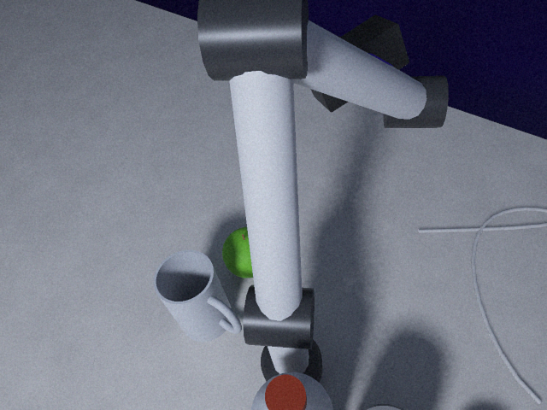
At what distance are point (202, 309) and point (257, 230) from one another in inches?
7.98

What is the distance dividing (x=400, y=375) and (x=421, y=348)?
43 millimetres

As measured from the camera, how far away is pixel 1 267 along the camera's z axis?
654 mm

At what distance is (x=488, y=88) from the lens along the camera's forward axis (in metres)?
1.930

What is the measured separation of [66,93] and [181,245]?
1.711 feet

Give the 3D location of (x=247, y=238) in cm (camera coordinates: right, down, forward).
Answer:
(-3.4, 4.4, 55.8)

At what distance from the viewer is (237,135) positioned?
28.9cm

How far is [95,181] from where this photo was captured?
2.454 ft

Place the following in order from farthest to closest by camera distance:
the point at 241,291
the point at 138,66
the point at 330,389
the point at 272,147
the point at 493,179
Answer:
the point at 138,66 → the point at 493,179 → the point at 241,291 → the point at 330,389 → the point at 272,147

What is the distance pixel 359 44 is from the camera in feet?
1.761

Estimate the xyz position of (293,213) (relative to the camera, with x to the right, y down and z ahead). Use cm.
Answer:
(1.5, 0.7, 31.6)

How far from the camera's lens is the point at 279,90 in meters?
0.262

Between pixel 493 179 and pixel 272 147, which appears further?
pixel 493 179

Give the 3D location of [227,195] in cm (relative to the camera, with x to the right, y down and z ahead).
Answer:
(-7.5, -1.6, 69.4)

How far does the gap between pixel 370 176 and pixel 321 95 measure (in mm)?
187

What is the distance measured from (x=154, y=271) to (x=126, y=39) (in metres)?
0.683

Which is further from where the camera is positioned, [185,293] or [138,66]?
[138,66]

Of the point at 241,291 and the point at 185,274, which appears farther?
the point at 241,291

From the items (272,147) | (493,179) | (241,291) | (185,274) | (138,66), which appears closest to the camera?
(272,147)

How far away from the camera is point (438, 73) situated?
2038 millimetres

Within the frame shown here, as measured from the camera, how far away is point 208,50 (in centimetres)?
24.4

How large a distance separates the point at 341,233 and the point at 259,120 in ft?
1.257

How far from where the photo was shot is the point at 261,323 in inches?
14.47
